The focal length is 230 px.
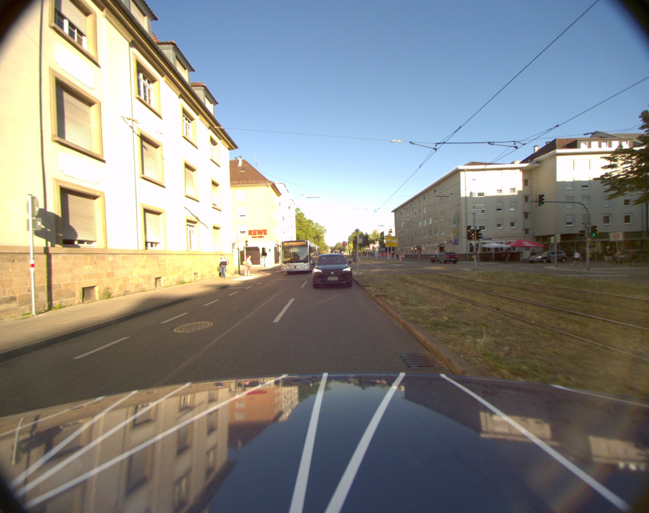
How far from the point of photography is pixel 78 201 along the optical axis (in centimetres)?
789

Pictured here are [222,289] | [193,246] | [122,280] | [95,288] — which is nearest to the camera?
[95,288]

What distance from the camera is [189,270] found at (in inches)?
535

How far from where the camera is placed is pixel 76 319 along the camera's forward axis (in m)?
6.27

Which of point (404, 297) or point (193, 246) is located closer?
point (404, 297)

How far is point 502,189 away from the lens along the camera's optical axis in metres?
36.3

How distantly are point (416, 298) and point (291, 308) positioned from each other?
4.01m

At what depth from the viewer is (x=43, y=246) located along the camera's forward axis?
6689 mm

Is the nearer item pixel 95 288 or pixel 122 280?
pixel 95 288

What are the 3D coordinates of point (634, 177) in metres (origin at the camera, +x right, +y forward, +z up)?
(11.04, 8.16, 2.90)

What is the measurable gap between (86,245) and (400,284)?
41.0ft

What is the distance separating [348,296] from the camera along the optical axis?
29.0ft

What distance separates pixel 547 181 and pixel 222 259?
46.6m

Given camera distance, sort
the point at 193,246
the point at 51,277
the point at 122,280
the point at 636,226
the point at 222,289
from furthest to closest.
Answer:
the point at 636,226 → the point at 193,246 → the point at 222,289 → the point at 122,280 → the point at 51,277

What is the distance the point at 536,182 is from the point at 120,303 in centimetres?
5172

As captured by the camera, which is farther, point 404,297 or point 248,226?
point 248,226

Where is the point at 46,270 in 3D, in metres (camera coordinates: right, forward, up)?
(-8.14, 6.66, -0.33)

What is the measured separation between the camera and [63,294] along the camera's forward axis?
278 inches

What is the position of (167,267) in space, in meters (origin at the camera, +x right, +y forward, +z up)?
(-8.15, 11.71, -0.44)

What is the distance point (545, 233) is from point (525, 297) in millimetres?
42897

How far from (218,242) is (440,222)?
40146 millimetres

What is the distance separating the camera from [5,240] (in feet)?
19.3

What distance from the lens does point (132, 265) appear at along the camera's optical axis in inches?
379
